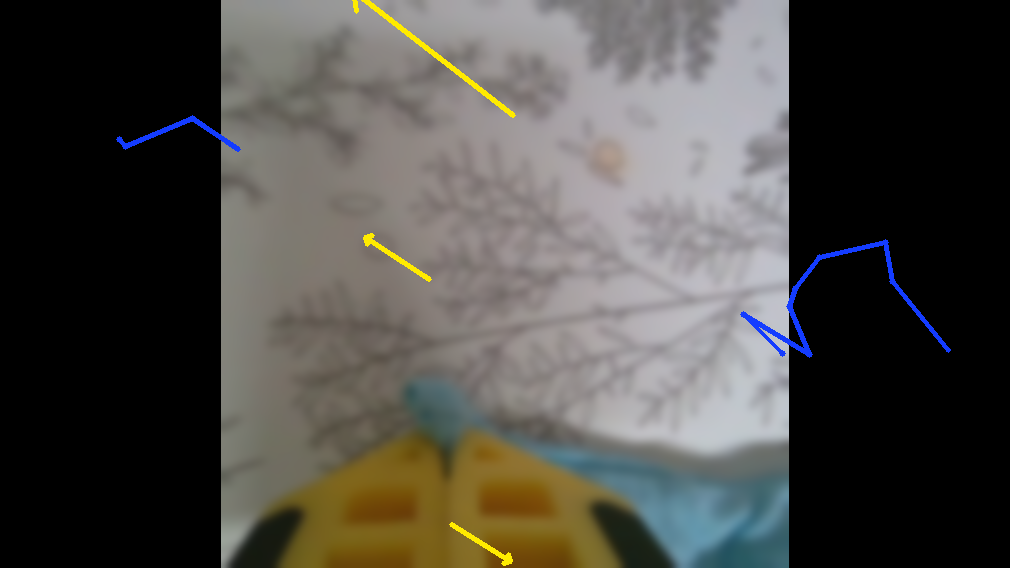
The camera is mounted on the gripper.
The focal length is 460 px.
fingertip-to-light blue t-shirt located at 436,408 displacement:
Left: 0.2cm; up: 0.4cm; forward: 0.8cm.
